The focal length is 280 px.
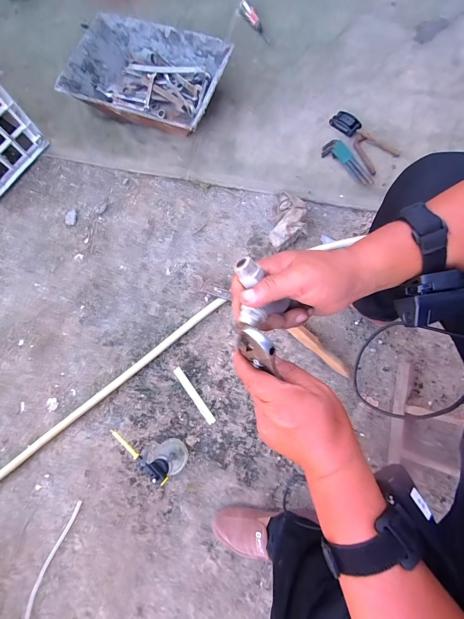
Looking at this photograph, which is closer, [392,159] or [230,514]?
[230,514]

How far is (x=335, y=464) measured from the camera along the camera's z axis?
0.256m

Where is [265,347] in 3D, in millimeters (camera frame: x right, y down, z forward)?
(30, 34, 254)

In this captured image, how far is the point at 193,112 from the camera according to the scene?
816 millimetres

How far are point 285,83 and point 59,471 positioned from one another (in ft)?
4.183

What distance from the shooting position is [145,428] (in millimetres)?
740

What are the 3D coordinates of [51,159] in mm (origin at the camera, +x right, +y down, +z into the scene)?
(-575, -477, 897)

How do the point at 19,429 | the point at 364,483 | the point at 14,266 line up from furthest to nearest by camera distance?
the point at 14,266 → the point at 19,429 → the point at 364,483

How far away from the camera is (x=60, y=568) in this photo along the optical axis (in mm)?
681

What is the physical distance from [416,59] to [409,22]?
0.483 ft

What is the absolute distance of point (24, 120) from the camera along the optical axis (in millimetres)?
814

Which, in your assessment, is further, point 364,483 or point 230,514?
point 230,514

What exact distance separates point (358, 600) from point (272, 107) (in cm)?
106.0

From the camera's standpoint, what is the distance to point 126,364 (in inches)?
30.40

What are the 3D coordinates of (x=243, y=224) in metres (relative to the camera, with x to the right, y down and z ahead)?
(0.033, -0.246, 0.823)

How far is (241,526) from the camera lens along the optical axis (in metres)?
0.644

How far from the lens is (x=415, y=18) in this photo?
87.1cm

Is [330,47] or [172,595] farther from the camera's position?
[330,47]

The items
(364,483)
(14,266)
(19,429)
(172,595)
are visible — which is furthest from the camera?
(14,266)

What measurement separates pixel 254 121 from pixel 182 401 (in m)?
0.846

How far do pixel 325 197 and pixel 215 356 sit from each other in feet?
1.807

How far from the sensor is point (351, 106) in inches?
33.45

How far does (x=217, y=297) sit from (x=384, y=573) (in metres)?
0.630
